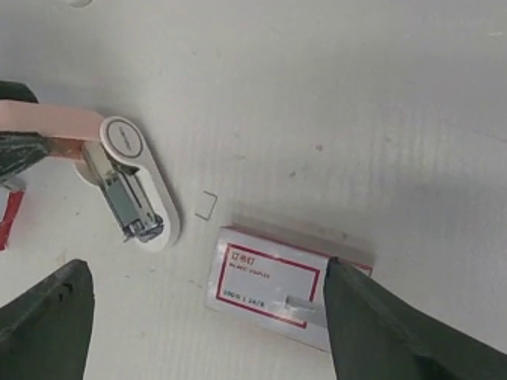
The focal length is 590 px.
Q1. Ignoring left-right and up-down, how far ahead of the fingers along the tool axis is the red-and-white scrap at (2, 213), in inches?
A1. about 4.7 in

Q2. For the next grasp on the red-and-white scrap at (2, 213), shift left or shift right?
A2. left

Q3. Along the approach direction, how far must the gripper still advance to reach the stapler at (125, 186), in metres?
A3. about 0.100 m

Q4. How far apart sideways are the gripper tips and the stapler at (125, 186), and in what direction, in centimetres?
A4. 4.1 cm left

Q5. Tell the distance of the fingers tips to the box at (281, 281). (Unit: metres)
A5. about 0.109 m

